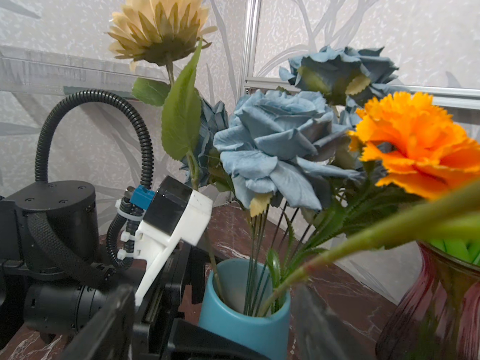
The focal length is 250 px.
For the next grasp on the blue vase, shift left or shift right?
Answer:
Right.
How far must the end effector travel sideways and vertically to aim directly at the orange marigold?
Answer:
Right: 9.8 centimetres and up: 3.8 centimetres.
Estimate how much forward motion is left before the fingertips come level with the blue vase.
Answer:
Around 4.5 centimetres.
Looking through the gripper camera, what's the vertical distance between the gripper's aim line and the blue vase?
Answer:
Down: 10.2 centimetres.
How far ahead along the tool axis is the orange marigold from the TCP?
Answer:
Around 3.4 centimetres.
